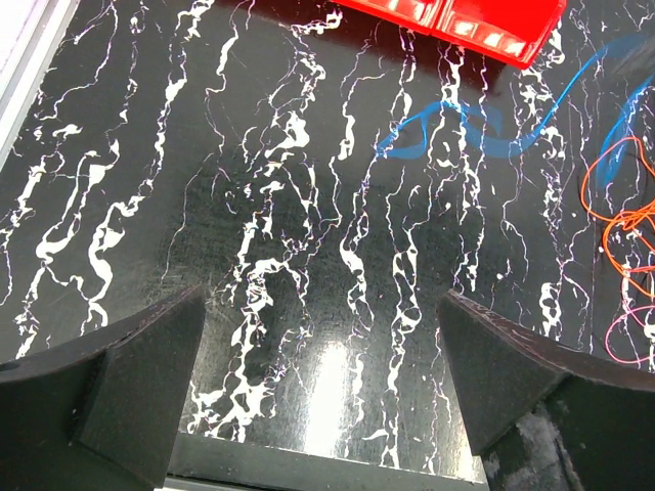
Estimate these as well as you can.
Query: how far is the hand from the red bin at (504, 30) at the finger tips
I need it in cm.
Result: 42.3
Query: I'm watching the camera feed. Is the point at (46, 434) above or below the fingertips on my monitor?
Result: below
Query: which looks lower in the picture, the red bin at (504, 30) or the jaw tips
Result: the jaw tips
